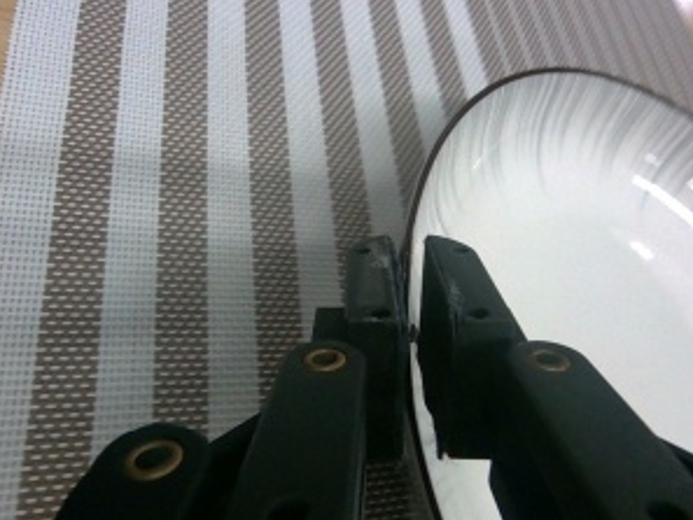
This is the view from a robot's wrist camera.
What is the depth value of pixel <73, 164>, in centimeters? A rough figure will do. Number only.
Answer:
12
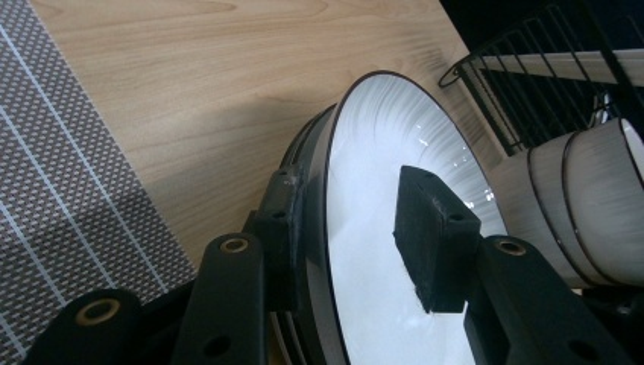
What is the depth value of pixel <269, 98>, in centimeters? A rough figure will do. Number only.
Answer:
19
